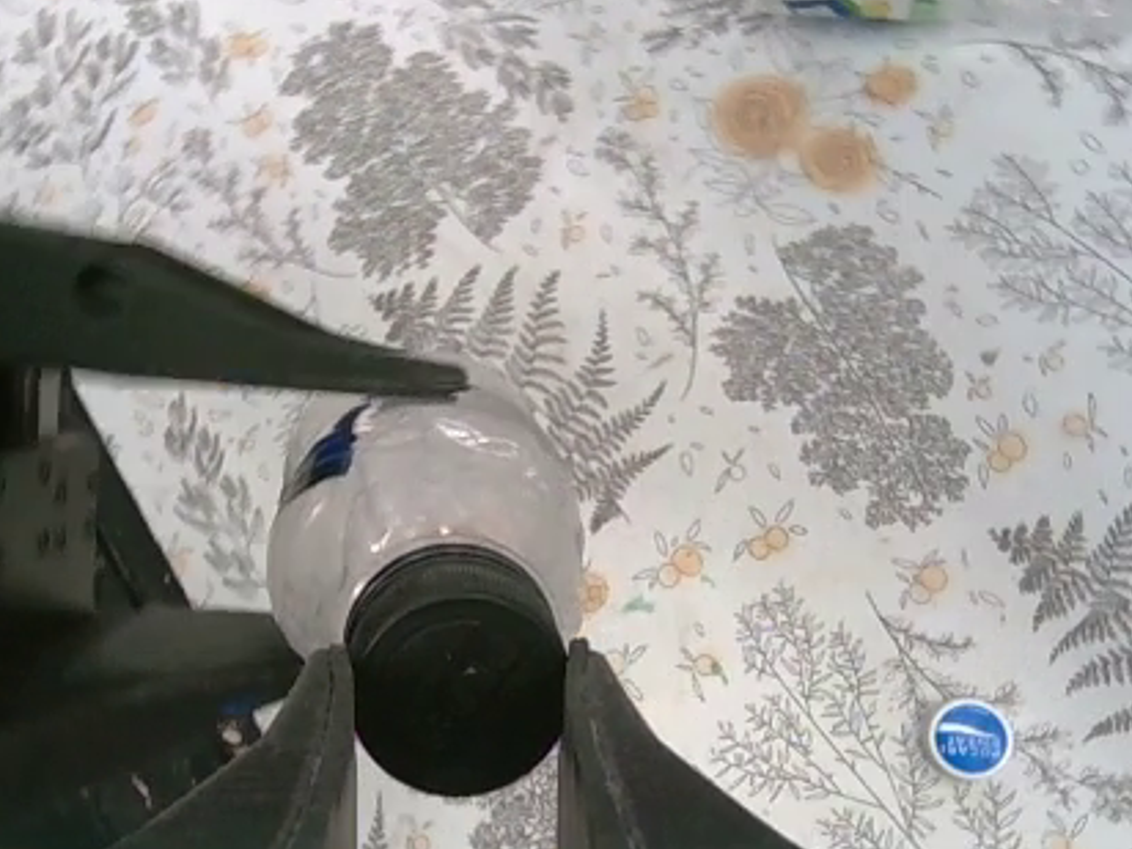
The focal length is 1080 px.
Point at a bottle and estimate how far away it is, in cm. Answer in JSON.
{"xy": [429, 528], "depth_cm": 15.8}
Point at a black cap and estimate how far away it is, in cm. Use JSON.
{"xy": [454, 638], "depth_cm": 14.1}
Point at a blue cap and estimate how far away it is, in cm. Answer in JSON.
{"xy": [965, 734], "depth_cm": 39.0}
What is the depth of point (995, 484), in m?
0.417
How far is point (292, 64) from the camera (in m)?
0.543
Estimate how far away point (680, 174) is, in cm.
47.6
